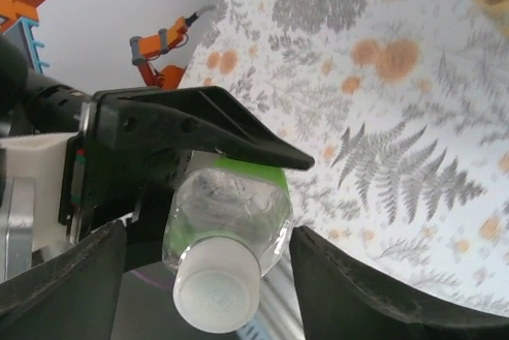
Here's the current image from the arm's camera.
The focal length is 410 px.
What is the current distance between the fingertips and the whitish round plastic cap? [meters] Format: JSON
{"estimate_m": 0.023}

